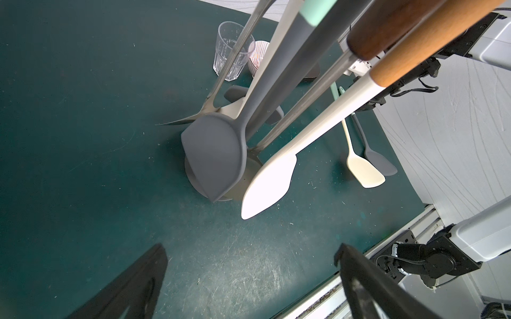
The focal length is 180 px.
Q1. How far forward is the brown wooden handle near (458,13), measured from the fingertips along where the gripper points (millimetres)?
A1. 20 millimetres

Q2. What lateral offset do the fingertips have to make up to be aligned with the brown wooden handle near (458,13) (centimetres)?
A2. right: 7.7 centimetres

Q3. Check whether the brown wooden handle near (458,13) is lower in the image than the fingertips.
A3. no

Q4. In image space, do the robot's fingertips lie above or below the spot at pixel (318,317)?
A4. above

